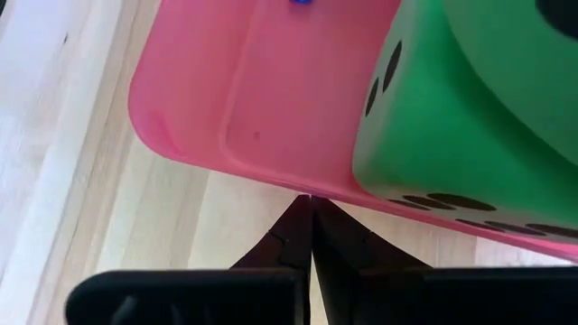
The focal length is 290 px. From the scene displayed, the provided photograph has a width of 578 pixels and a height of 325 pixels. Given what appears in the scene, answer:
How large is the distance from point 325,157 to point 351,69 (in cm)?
4.8

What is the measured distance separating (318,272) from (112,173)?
0.12m

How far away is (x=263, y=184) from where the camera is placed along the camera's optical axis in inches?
5.78

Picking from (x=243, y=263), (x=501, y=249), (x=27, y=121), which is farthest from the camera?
(x=27, y=121)

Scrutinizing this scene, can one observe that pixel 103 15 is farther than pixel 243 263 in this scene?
Yes

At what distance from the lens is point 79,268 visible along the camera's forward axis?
0.14 metres

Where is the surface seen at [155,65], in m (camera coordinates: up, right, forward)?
(0.053, -0.072, 0.160)

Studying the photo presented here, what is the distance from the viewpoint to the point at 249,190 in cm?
14.7

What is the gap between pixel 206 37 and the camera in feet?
0.52

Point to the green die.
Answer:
(479, 107)

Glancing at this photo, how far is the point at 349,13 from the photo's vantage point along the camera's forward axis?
0.15 meters

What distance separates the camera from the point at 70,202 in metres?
0.15

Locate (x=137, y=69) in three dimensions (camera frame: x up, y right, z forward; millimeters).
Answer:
(51, -82, 160)

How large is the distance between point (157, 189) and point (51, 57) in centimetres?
10.0

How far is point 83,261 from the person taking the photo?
144mm

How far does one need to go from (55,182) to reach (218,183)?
0.282 ft

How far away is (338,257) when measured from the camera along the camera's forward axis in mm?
68

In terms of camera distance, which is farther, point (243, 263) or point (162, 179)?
point (162, 179)
